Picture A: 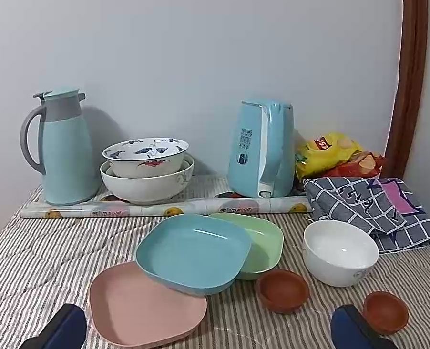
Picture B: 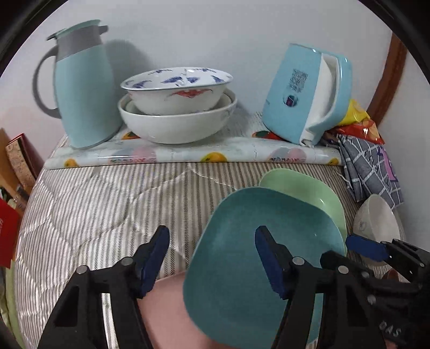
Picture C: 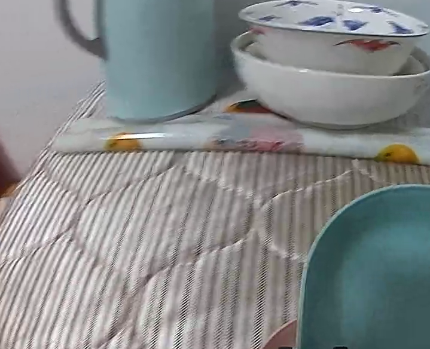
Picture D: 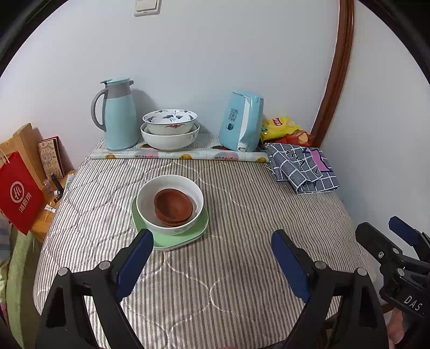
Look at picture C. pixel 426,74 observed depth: 272 mm
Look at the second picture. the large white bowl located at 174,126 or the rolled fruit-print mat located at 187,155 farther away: the rolled fruit-print mat
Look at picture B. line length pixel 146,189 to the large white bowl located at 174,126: 93 mm
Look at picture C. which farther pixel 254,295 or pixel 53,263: pixel 53,263
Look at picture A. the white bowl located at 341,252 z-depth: 437 mm
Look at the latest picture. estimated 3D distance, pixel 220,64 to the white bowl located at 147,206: 535 mm
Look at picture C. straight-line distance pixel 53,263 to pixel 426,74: 341 mm
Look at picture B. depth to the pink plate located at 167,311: 123 mm
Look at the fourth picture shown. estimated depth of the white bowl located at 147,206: 291 mm
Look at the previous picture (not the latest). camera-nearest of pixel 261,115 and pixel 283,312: pixel 283,312
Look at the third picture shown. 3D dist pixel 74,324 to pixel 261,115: 248 mm
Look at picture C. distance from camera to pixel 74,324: 224 mm
